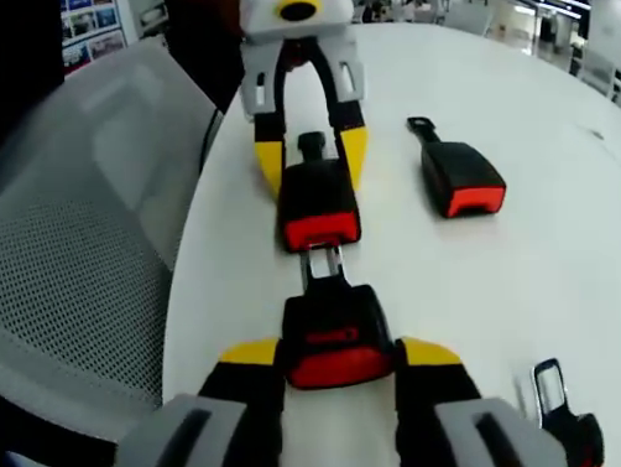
Operator: Is the surface at (219, 180) more than 60 centimetres from where the picture was taken?
Robot: no
Operator: Is the surface at (416, 128) more than 10 centimetres from where the picture was taken?
Robot: yes
Operator: Is the surface at (254, 43) more than 8 centimetres from where the picture was taken?
Robot: yes
Operator: Is the surface at (488, 340) more than 5 centimetres from where the picture was taken?
Robot: yes
Operator: Is the surface at (428, 112) more than 65 centimetres from where the picture was taken?
Robot: no
